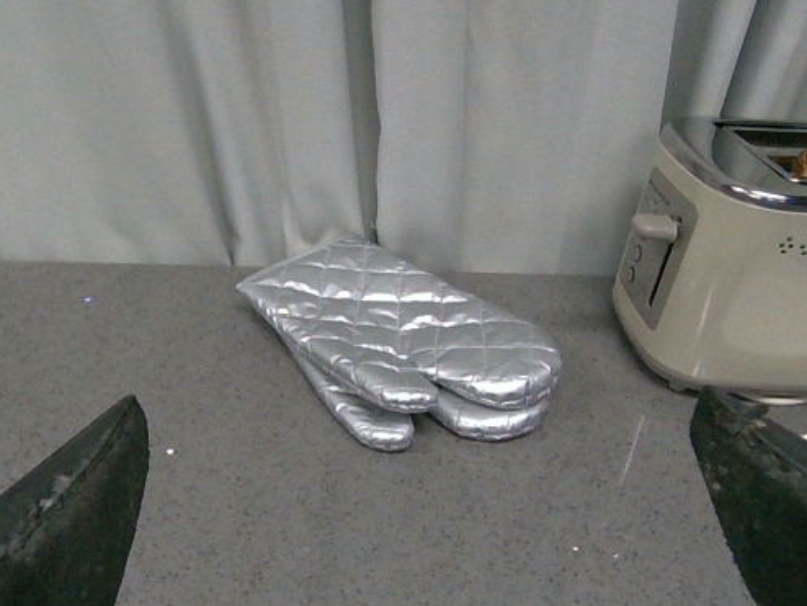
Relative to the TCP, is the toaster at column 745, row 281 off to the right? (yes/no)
Yes.
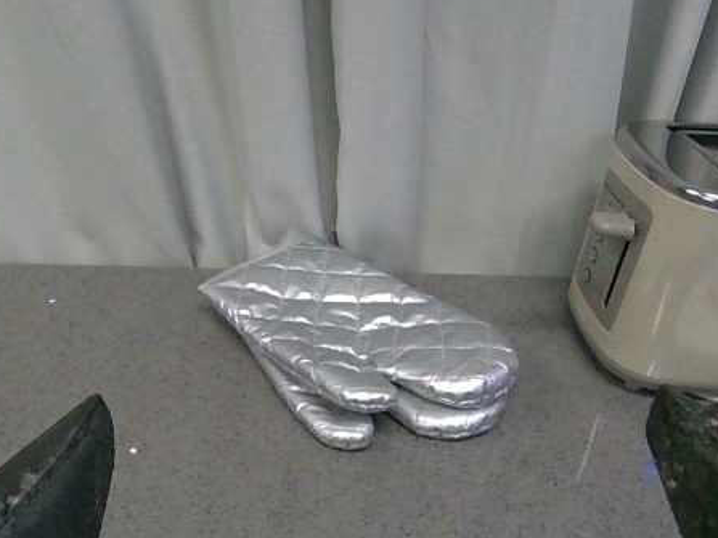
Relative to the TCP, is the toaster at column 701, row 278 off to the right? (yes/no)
Yes.
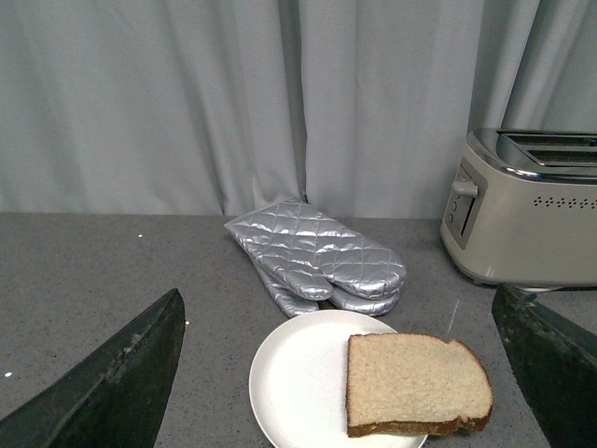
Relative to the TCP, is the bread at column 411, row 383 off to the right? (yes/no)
Yes.
